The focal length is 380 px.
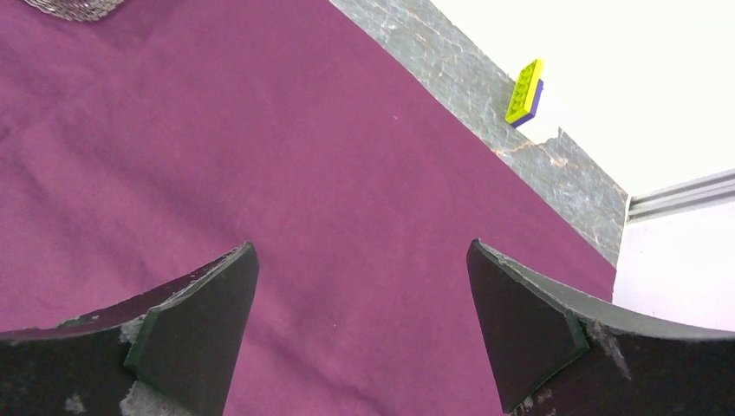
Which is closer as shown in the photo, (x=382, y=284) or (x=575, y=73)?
(x=382, y=284)

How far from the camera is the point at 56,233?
0.802 feet

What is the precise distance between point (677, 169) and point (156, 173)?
0.625 meters

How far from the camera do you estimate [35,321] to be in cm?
22.9

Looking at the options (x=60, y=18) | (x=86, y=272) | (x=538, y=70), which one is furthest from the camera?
(x=538, y=70)

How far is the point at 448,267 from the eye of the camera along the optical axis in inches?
14.65

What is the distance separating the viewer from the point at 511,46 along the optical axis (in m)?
0.493

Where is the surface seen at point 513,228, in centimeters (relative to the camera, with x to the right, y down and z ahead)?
(16.8, 2.2, 42.5)

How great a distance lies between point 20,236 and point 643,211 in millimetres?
705

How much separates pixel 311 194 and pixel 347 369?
14.9 cm

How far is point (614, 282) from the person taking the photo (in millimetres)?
476

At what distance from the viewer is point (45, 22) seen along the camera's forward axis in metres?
0.276

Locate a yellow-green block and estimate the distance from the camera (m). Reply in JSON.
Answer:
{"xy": [524, 90], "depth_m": 0.470}

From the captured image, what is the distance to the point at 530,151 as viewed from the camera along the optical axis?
47.7cm

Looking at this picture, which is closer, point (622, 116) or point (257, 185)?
point (257, 185)

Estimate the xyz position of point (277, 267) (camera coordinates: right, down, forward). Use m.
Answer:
(-0.070, 0.047, 0.301)

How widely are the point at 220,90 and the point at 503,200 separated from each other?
31.6cm

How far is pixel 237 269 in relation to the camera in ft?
0.414
